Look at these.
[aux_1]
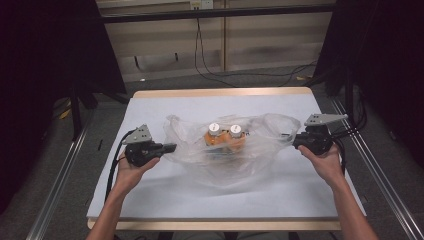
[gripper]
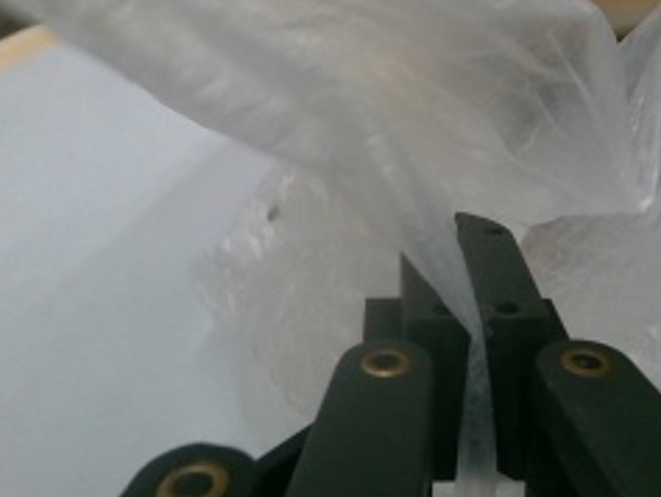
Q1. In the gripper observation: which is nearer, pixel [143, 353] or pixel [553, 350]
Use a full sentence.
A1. Weighing pixel [143, 353] against pixel [553, 350] for camera distance, the nearer is pixel [553, 350].

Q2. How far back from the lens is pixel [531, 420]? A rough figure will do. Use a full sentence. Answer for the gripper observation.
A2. The photo places pixel [531, 420] at a depth of 3 inches.

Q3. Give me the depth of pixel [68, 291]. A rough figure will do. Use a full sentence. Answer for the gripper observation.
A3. Measured from the camera, pixel [68, 291] is 10 inches away.

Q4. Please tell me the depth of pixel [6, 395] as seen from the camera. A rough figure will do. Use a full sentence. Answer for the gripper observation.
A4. Pixel [6, 395] appears at a camera distance of 9 inches.

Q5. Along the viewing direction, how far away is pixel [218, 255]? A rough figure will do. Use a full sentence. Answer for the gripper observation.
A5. The estimated depth of pixel [218, 255] from the camera is 10 inches.

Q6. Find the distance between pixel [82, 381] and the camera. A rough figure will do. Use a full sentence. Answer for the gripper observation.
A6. The range from the camera to pixel [82, 381] is 9 inches.

